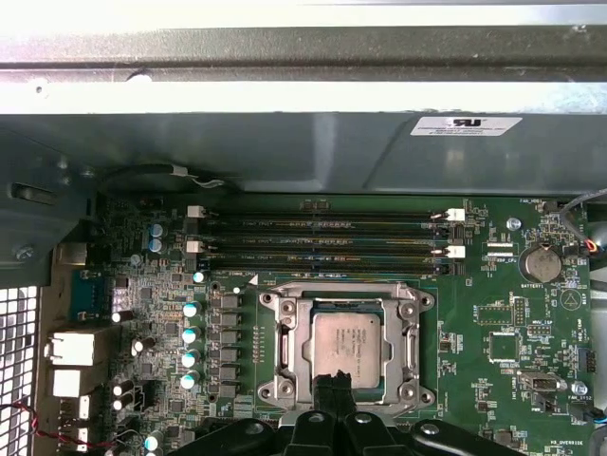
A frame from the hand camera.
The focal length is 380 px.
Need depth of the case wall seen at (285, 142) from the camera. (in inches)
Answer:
5.6 in from the camera.
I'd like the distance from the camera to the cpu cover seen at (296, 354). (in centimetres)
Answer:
Roughly 21.4 cm.
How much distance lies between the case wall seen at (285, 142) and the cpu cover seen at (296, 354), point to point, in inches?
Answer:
They're about 5.0 in apart.
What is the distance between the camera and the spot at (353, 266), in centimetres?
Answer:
The spot at (353, 266) sits about 22.3 cm away.
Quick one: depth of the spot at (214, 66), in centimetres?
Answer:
8.1 cm, roughly.
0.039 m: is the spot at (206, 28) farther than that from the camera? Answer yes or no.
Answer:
Yes
